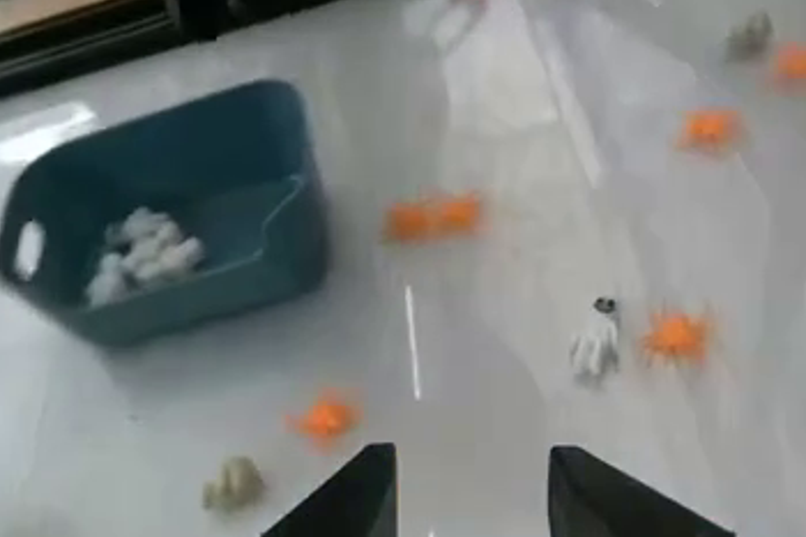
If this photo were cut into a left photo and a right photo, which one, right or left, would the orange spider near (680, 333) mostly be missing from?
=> left
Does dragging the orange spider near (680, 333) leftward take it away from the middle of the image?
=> no
